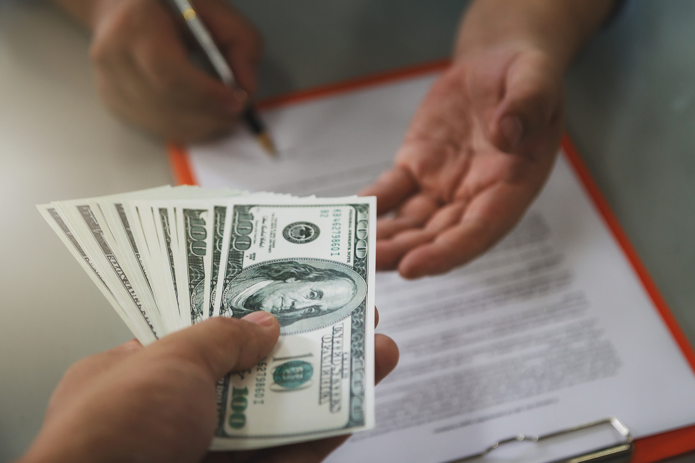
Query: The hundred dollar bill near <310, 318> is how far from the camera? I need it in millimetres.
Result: About 285 millimetres from the camera.
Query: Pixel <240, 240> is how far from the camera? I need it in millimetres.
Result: About 312 millimetres from the camera.
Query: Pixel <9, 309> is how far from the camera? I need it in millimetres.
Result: About 283 millimetres from the camera.
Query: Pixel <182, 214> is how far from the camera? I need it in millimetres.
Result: About 312 millimetres from the camera.
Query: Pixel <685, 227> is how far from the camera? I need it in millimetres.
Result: About 385 millimetres from the camera.
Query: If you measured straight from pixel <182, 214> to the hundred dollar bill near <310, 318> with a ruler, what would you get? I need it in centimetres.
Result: roughly 8.3 centimetres
